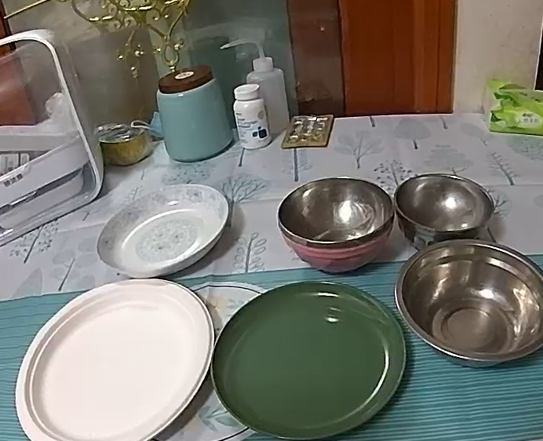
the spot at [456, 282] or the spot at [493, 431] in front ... spot at [493, 431]
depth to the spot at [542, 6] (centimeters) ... 67.0
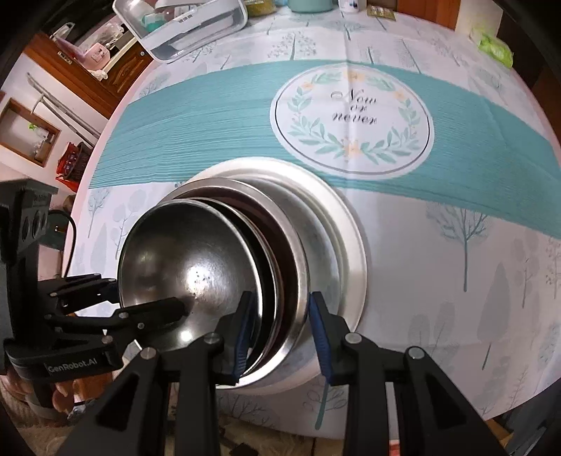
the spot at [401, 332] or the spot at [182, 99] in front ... spot at [401, 332]
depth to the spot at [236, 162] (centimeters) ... 20.2
